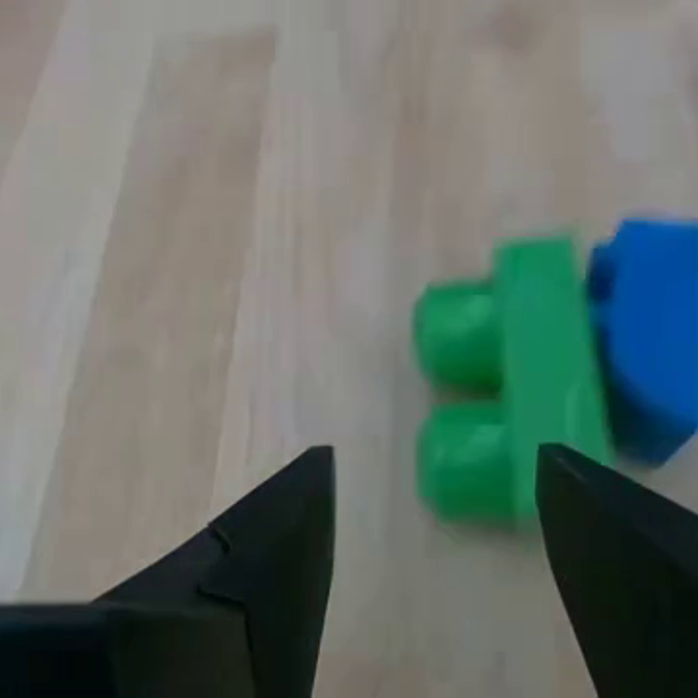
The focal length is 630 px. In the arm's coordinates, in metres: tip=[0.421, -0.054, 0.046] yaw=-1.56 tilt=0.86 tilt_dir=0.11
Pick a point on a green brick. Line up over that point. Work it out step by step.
Green brick: pixel (510, 379)
Where the gripper would land: (436, 515)
Error right in the picture: about 0.016 m
Error up in the picture: about 0.024 m
Picture right, in the arm's axes = (cos(yaw), sin(yaw)) = (cos(-1.56), sin(-1.56)) = (0.011, -1.000)
Picture up, in the arm's axes = (-sin(yaw), cos(yaw)) = (1.000, 0.011)
Move = error right * picture right + error up * picture up = 0.016 * (0.011, -1.000) + 0.024 * (1.000, 0.011) = (0.024, -0.016) m
Goal = tip + move = (0.421, -0.054) + (0.024, -0.016) = (0.445, -0.070) m
Length of the move = sqrt(0.024^2 + (-0.016)^2) = 0.029 m
Lined up before the move (within 0.02 m)? 0.029 >= 0.02, so no
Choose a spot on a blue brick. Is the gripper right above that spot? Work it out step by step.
Blue brick: pixel (656, 332)
Where the gripper would land: (436, 515)
Error right in the picture: about 0.047 m
Error up in the picture: about 0.031 m
Picture right, in the arm's axes = (cos(yaw), sin(yaw)) = (cos(-1.56), sin(-1.56)) = (0.011, -1.000)
Picture up, in the arm's axes = (-sin(yaw), cos(yaw)) = (1.000, 0.011)
Move = error right * picture right + error up * picture up = 0.047 * (0.011, -1.000) + 0.031 * (1.000, 0.011) = (0.032, -0.047) m
Goal = tip + move = (0.421, -0.054) + (0.032, -0.047) = (0.453, -0.101) m
Length of the move = sqrt(0.032^2 + (-0.047)^2) = 0.057 m
Lined up (within 0.02 m)? 0.057 >= 0.02, so no
